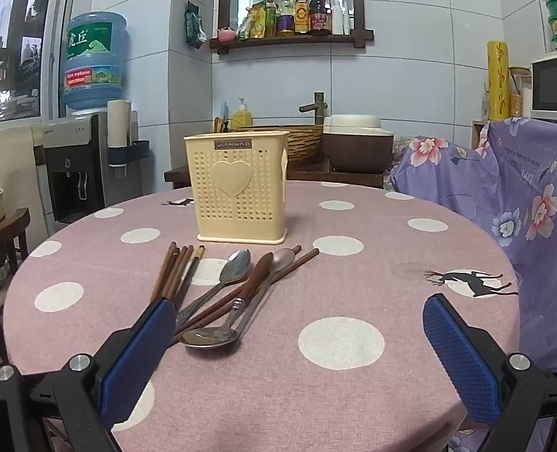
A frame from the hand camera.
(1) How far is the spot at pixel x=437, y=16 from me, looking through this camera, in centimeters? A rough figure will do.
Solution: 105
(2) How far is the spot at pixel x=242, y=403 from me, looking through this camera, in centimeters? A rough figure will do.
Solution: 18
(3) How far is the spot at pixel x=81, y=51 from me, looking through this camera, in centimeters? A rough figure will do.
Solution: 83
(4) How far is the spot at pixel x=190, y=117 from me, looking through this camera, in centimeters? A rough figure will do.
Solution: 126
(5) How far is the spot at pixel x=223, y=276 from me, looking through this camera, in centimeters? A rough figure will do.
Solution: 34
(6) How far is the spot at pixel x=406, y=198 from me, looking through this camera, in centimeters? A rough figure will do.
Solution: 65
